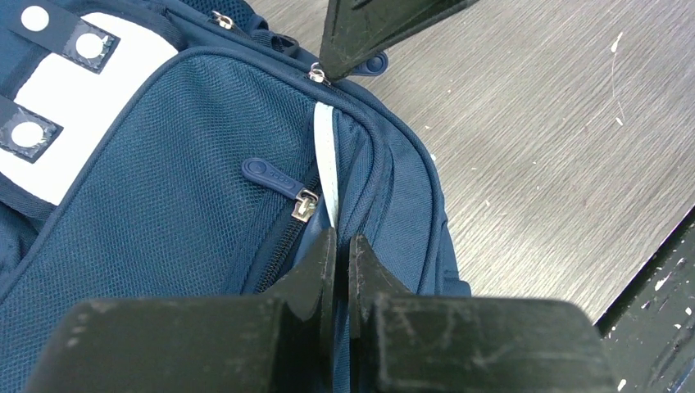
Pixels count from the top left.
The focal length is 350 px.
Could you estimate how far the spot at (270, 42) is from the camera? 22.4 centimeters
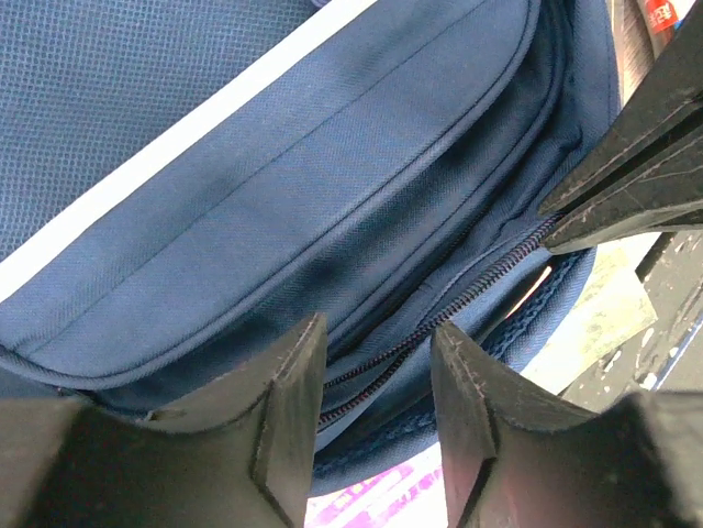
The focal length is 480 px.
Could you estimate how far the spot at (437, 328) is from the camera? 13.0 centimeters
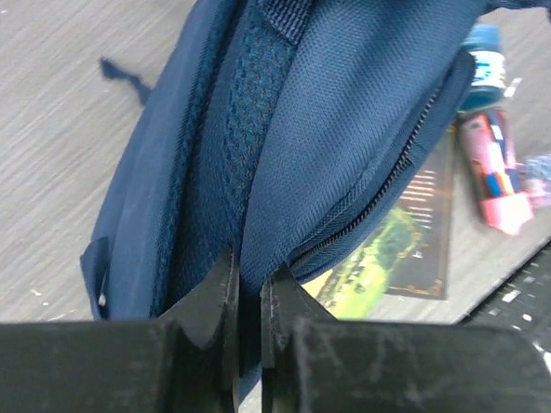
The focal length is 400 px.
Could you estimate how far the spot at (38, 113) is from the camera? 46.4 centimeters
